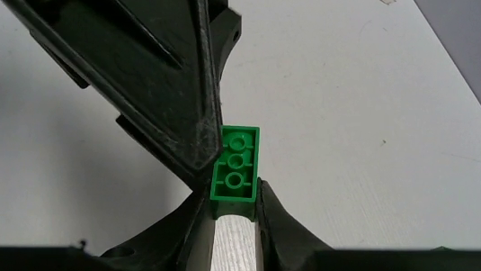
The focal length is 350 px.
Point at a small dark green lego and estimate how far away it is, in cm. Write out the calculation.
Location: (235, 179)
Endpoints: (214, 171), (257, 174)
Apparent size = √((257 - 214)² + (174 - 171)²) = 43 px
Real size ≈ 1.6 cm
Depth = focal length · real size / apparent size = 350 · 1.6 / 43 = 13.0 cm
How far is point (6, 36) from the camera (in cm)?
39.3
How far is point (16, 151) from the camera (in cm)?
33.3
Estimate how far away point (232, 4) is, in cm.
48.2
